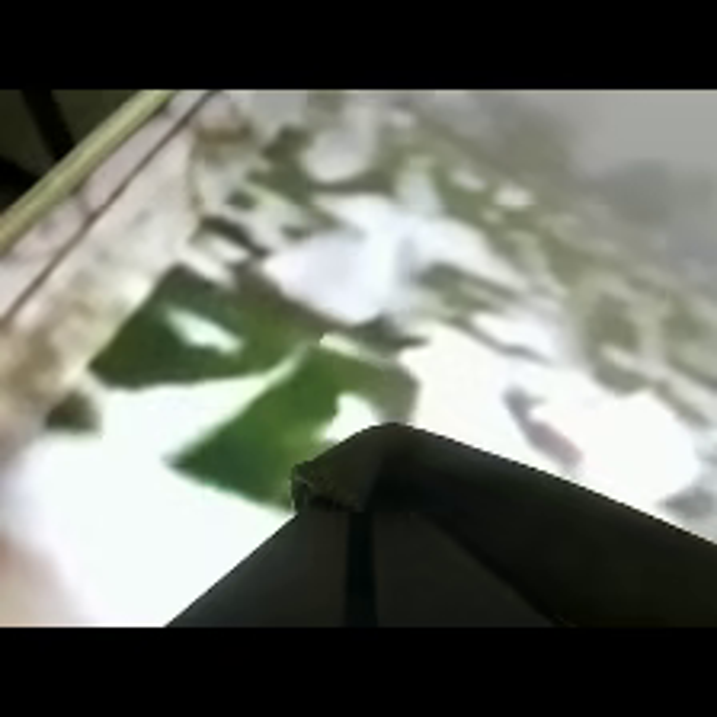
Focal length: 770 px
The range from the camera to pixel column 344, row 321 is 47.4 cm.
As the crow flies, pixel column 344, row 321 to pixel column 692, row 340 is 21.1 cm.
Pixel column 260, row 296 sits 48.3 cm from the camera.
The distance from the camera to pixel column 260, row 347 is 46.8 cm.
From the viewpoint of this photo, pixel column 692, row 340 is 46.3 cm away.
